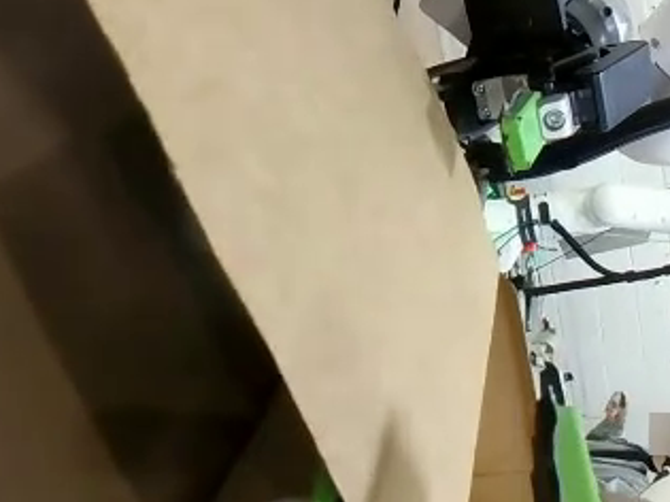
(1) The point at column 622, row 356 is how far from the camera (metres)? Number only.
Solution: 3.525
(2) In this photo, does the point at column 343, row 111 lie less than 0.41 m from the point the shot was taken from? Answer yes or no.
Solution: yes
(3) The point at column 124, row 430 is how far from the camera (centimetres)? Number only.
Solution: 21.2
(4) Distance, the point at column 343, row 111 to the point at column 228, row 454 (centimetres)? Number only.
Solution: 13.5
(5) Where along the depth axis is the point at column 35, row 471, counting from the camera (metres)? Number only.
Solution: 0.175
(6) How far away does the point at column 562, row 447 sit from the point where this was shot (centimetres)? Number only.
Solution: 13.0
